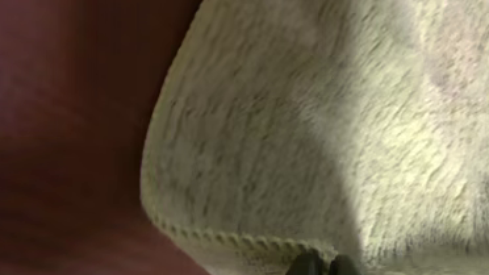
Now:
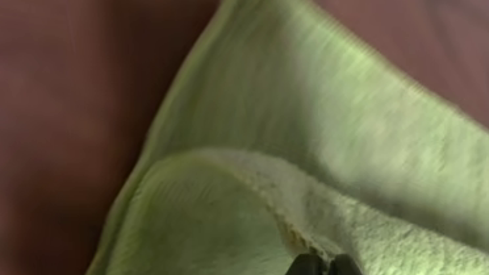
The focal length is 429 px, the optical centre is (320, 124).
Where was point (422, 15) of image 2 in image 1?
out of view
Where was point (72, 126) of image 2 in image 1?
out of view
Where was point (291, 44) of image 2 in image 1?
out of view
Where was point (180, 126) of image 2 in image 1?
out of view
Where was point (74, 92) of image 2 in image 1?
out of view
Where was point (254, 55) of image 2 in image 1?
out of view
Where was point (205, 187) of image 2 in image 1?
out of view
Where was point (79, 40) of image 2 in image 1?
out of view
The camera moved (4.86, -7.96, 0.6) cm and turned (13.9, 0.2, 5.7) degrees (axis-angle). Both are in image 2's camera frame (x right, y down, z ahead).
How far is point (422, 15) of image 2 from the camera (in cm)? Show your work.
Match in image 1: out of view, so can't triangulate
Depth by eye ≈ 27.6 cm
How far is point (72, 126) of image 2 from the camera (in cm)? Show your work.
Match in image 1: out of view, so can't triangulate
Depth by eye ≈ 13.6 cm
